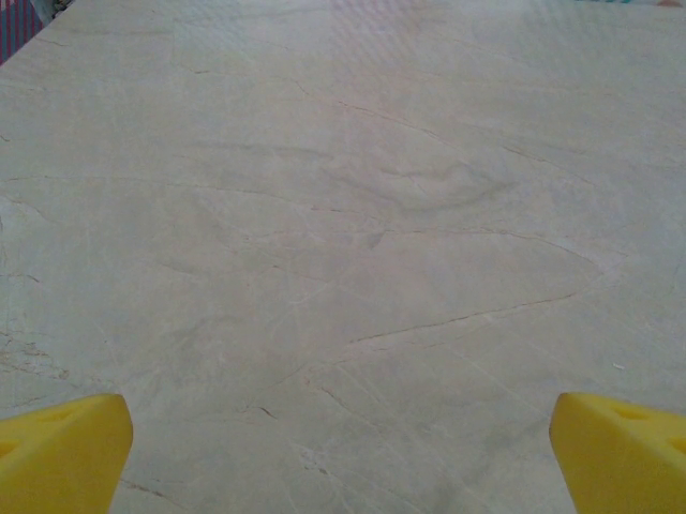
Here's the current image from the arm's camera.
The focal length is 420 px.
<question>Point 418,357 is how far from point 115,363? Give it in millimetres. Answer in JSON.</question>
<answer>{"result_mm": 114}</answer>
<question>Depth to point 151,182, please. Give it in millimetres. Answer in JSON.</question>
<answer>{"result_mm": 215}</answer>
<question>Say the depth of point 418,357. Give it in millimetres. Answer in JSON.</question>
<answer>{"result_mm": 161}</answer>
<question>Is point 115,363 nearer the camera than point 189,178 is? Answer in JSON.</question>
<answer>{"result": true}</answer>
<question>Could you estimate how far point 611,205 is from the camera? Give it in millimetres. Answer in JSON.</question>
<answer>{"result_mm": 212}</answer>
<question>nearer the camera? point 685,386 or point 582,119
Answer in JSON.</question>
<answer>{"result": "point 685,386"}</answer>
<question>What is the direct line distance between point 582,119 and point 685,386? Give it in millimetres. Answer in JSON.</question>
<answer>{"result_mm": 167}</answer>
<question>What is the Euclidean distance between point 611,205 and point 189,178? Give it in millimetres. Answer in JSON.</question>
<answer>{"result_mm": 216}</answer>
